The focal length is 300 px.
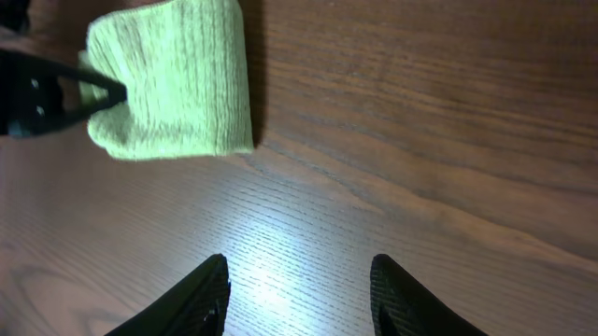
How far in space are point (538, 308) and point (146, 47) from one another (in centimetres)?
33.0

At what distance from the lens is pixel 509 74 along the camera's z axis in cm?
18.9

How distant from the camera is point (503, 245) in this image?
19.6 centimetres

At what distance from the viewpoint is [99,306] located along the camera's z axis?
0.32 m

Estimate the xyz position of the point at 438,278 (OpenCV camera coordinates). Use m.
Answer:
(0.099, 0.078, 0.209)

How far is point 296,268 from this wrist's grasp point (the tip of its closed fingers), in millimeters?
155

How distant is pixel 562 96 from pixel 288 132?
177mm

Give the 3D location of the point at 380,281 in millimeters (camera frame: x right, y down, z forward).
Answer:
(24, 32, 84)

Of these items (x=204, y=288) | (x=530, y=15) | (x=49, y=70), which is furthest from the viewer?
(x=49, y=70)

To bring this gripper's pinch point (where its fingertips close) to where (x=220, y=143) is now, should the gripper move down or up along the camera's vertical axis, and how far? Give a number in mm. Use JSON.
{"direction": "up", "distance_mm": 52}

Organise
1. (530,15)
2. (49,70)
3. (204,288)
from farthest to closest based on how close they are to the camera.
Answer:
(49,70), (530,15), (204,288)

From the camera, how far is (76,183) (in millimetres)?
316

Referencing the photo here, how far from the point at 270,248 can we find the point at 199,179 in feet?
0.28

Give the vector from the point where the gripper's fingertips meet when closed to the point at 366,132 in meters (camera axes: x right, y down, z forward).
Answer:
(0.051, -0.060, 0.124)

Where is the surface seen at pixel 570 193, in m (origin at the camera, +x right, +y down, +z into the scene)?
(0.167, 0.017, 0.183)

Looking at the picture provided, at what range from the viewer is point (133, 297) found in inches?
11.83

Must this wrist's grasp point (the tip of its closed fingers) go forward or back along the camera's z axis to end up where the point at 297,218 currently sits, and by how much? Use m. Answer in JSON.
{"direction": "forward", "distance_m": 0.145}

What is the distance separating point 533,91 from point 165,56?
251 millimetres

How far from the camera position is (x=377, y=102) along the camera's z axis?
0.21m

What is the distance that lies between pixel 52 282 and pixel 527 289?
45.0 centimetres

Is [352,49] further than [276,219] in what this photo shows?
No

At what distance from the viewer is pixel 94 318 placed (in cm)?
32.0

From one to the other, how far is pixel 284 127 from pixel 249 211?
75 millimetres

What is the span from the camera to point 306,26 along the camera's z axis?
22.8 cm

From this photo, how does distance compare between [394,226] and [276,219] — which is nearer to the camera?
[394,226]

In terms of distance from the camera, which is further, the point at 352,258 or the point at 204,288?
the point at 352,258

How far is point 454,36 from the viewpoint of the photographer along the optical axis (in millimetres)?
198
